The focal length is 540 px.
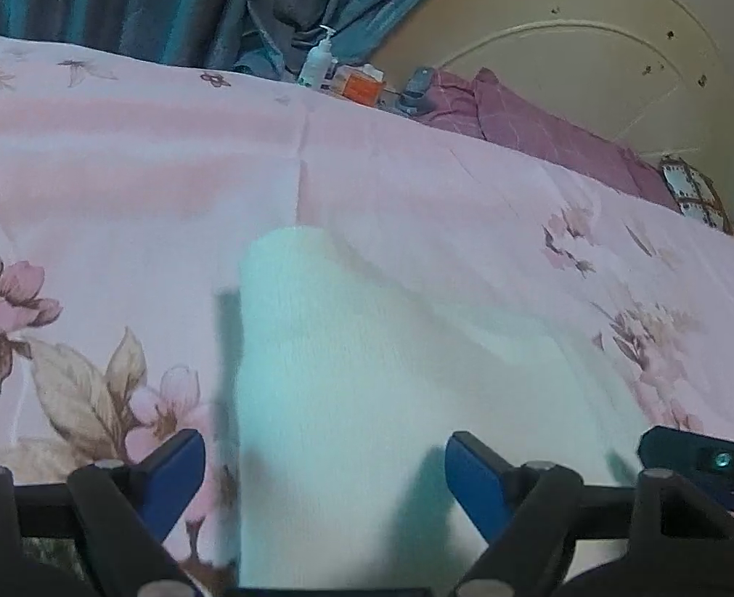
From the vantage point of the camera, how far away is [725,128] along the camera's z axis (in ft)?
5.857

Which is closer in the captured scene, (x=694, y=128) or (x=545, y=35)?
(x=545, y=35)

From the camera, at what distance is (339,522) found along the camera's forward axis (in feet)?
0.442

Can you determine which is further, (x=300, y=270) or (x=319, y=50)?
(x=319, y=50)

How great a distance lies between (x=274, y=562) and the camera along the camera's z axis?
0.128 metres

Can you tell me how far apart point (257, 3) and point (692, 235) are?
1125 mm

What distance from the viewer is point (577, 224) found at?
45.0cm

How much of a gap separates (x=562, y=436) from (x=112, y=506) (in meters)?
0.164

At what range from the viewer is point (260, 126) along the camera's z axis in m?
0.340

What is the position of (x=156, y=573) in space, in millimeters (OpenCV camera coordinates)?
(-28, 37, 62)

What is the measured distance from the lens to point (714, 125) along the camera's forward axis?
1759mm

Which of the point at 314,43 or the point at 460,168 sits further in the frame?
the point at 314,43

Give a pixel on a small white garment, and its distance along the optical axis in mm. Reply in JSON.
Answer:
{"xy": [363, 386], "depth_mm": 164}

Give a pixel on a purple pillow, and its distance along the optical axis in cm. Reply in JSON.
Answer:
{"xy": [544, 132], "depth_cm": 149.1}

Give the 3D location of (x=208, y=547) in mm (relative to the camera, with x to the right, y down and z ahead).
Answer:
(-51, 81, 158)

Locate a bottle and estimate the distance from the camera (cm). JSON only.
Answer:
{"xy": [316, 63], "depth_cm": 124.7}

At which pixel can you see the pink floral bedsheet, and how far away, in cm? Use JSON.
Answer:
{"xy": [51, 197], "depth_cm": 22.5}

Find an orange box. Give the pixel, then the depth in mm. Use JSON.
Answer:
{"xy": [359, 85], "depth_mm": 1319}

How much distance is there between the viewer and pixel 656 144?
1.790m

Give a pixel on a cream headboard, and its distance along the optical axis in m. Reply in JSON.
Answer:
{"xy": [581, 38], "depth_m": 1.447}

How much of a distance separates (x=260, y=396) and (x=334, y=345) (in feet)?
0.096

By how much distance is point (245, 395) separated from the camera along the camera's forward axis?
16.9 centimetres

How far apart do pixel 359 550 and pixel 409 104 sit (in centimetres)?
143.7
